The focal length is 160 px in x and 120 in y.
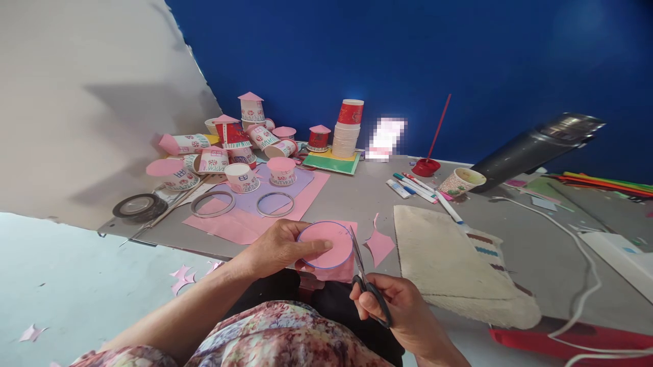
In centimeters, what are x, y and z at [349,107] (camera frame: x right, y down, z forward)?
(7.2, -25.8, 40.7)

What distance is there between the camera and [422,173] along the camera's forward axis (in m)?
0.487

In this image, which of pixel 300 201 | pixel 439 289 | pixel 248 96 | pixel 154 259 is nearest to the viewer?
pixel 439 289

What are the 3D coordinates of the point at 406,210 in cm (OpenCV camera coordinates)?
(19.7, 7.6, 37.3)

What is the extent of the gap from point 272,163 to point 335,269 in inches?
11.92

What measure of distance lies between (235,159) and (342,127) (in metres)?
0.318

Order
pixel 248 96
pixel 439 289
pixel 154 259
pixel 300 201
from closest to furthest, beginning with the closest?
pixel 439 289 → pixel 300 201 → pixel 248 96 → pixel 154 259

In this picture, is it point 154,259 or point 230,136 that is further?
point 154,259

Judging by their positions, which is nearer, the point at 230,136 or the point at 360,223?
the point at 360,223

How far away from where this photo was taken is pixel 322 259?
0.207m

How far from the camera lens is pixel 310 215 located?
35.7cm

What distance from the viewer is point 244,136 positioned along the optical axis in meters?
0.412

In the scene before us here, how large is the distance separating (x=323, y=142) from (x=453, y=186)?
1.258ft

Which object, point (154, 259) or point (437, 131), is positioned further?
point (154, 259)

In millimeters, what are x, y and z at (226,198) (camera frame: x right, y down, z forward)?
(-215, 40, 371)

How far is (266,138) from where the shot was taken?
0.432 metres

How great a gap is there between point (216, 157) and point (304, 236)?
0.326 metres

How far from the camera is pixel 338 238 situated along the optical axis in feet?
0.717

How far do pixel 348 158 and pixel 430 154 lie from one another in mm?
233

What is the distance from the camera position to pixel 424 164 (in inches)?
19.04

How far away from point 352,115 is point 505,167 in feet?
1.265

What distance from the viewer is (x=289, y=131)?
50.7 centimetres

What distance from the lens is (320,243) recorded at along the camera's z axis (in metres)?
0.201
